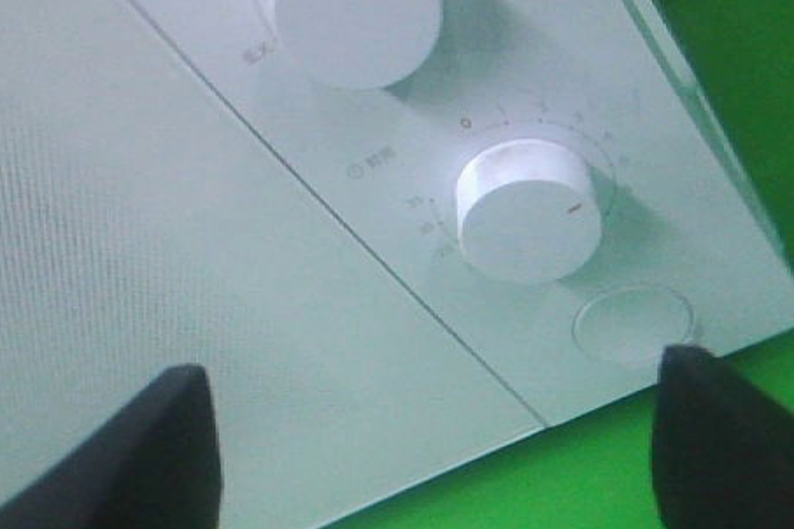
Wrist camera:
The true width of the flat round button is 0.04 m.
